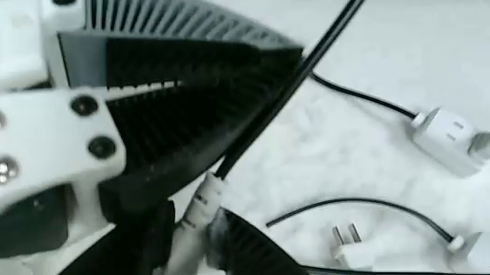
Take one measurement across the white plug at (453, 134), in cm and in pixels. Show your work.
Actual size ≈ 3.5 cm
Opposite edges: (440, 162), (462, 118)
Apparent size = √((462 - 440)² + (162 - 118)²) = 49 px
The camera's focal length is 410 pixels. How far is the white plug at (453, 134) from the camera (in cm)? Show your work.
Distance from the camera = focal length · actual size / apparent size = 410 · 3.5 / 49 = 29.3 cm
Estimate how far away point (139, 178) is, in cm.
8.7
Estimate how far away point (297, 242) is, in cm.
27.5
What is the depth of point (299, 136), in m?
0.316
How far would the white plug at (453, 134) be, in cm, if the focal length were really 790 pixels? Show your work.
Distance from the camera = focal length · actual size / apparent size = 790 · 3.5 / 49 = 56.4 cm
